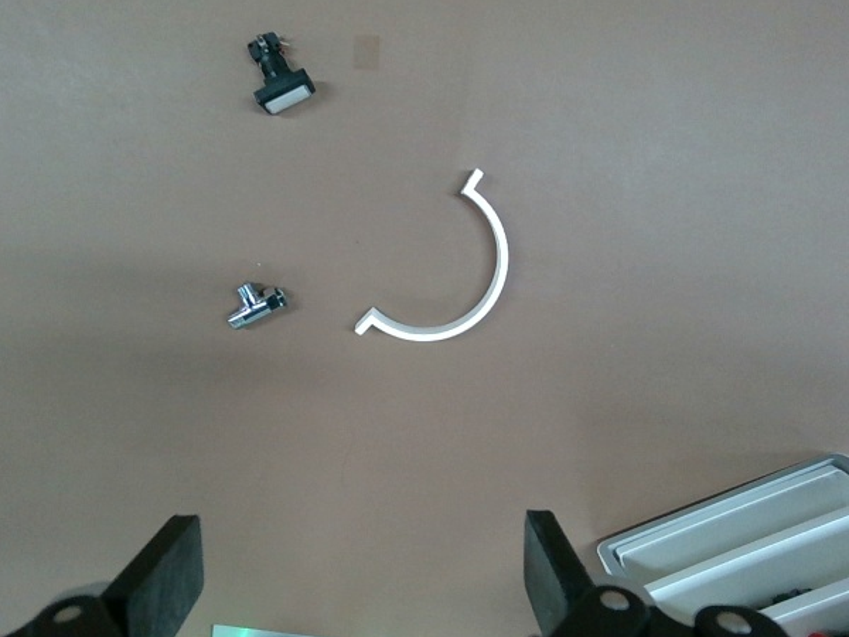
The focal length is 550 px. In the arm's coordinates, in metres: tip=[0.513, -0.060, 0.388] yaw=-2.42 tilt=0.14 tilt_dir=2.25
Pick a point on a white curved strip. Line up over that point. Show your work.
White curved strip: pixel (375, 317)
Where the gripper would land: (392, 289)
Offset right in the picture ≈ -0.017 m
Offset up in the picture ≈ -0.026 m
Picture right, in the arm's axes = (cos(yaw), sin(yaw)) = (cos(-2.42), sin(-2.42)) = (-0.751, -0.661)
Picture up, in the arm's axes = (-sin(yaw), cos(yaw)) = (0.661, -0.751)
Move = offset right · picture right + offset up · picture up = -0.017 · (-0.751, -0.661) + (-0.026) · (0.661, -0.751) = (-0.004, 0.031) m
Goal = tip + move = (0.513, -0.060) + (-0.004, 0.031) = (0.509, -0.029) m
Length of the move = √((-0.004)² + 0.031²) = 0.031 m
Lined up before the move (within 0.02 m)? 0.031 ≥ 0.02, so no
